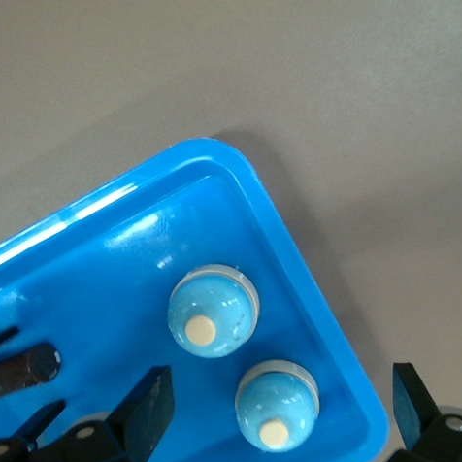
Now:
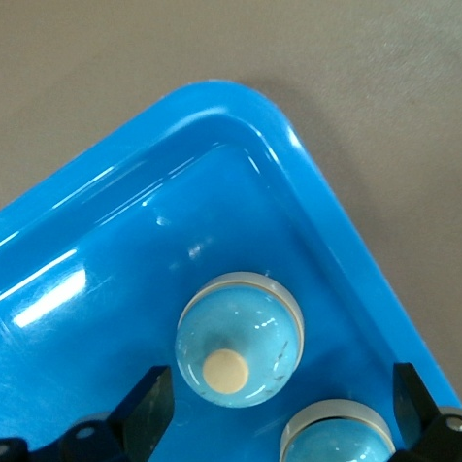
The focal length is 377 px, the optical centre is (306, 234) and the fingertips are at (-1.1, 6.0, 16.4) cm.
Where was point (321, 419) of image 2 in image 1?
[268, 372]
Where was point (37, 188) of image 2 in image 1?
[73, 204]
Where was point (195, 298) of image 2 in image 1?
[183, 280]
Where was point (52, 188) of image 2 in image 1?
[86, 204]
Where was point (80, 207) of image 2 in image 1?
[103, 216]
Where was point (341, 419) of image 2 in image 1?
[281, 373]
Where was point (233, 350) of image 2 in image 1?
[206, 316]
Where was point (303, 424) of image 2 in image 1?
[254, 375]
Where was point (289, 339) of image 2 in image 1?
[246, 313]
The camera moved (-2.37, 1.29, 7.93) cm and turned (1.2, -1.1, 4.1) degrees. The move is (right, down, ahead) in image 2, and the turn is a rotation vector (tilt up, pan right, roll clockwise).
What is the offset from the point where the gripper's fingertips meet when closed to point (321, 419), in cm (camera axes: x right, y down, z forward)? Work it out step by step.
Same point in image 1: (268, 372)
Lens distortion: small
With the camera's turn undone = (268, 372) rotated by (-1.2, 1.1, -4.1) degrees = (285, 383)
Disparity in x = 285 - 321 = -36 px
Pixels from centre = 285 - 306 = -21 px
Depth = (focal length × move right - pixels from centre × move ahead) / disparity = (377 × (-2.37) - (-21) × 7.93) / (-36) = (-893.49 - (-166.53)) / (-36) = -726.96 / (-36) = 20.2 cm
Right of the camera = (x - centre x) × depth / focal length = (321 - 306) × 20.2 / 377 = 0.8 cm
Down from the camera = (y - centre y) × depth / focal length = (419 - 234) × 20.2 / 377 = 9.9 cm
Offset = (right, down, depth) - fingertips = (0.8, 9.9, 20.2) - (-1.1, 6.0, 16.4) = (1.9, 3.9, 3.8) cm
Between the fingers? no
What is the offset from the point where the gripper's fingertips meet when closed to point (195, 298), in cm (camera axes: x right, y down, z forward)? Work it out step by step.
Same point in image 1: (183, 280)
Lens distortion: small
With the camera's turn undone = (183, 280) rotated by (-1.2, 1.1, -4.1) degrees = (194, 296)
Disparity in y = 296 - 298 = -2 px, too small to triangulate
Depth by eye ≈ 18.7 cm
Right of the camera = (x - centre x) × depth / focal length = (195 - 306) × 18.7 / 377 = -5.5 cm
Down from the camera = (y - centre y) × depth / focal length = (298 - 234) × 18.7 / 377 = 3.2 cm
Offset = (right, down, depth) - fingertips = (-5.5, 3.2, 18.7) - (-1.1, 6.0, 16.4) = (-4.4, -2.8, 2.3) cm
Between the fingers? no
